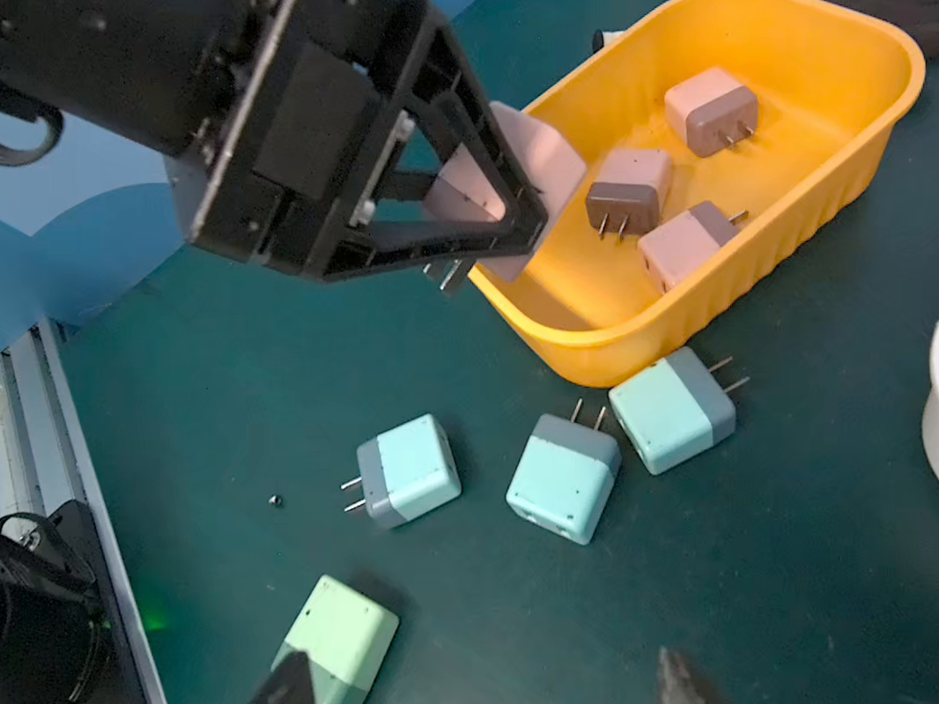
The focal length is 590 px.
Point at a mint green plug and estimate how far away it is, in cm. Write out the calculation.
Position in the image: (344, 627)
Edges: (291, 626), (377, 672)
Size in the image = sqrt((377 - 291)^2 + (672 - 626)^2) = 98 px
True size ≈ 4.6 cm
Depth = focal length * true size / size in the image = 590 * 4.6 / 98 = 27.7 cm
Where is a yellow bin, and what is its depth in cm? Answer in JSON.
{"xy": [832, 70], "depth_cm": 35.1}
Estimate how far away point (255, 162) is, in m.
0.13
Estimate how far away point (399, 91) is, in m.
0.14
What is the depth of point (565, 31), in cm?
53.0
